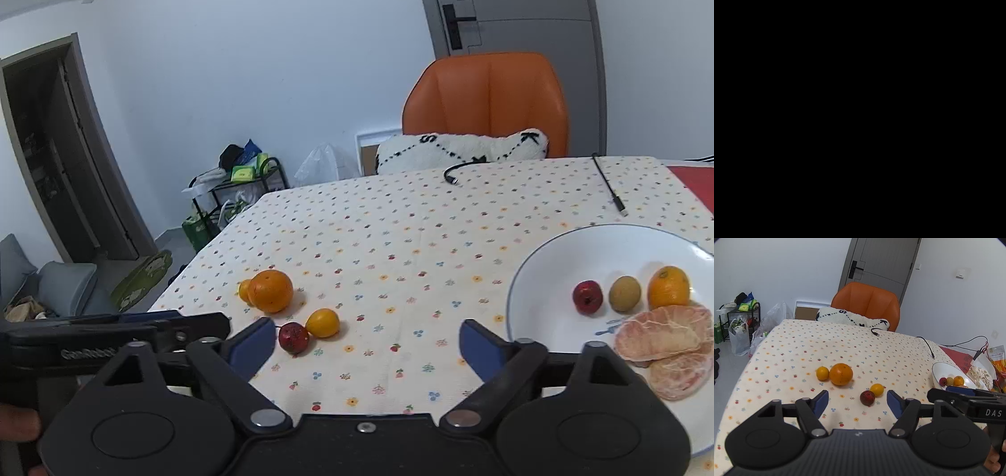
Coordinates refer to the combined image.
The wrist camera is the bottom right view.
1. With the gripper opened to 1cm, will the small yellow fruit seen at x=822, y=373 fit between the fingers?
No
2. Which one is more in the foreground, the dark red fruit seen at x=867, y=398 or the orange chair seen at x=867, y=300?
The nearer one is the dark red fruit.
3. From where this photo was taken, how far away is the white cushion seen at x=852, y=318? In cm, please. A rough figure will do.
Roughly 85cm.
4. For my lab report, what is the width of the dark red fruit seen at x=867, y=398? In cm, please. A rough figure will do.
roughly 3cm
5. Can you tell how far the white plate seen at x=938, y=371 is from the camera? In cm, please. A rough figure will do.
Around 35cm.
6. what is distance of the small yellow fruit seen at x=822, y=373 to the camera
In cm, please. A rough figure will do.
24cm from the camera.
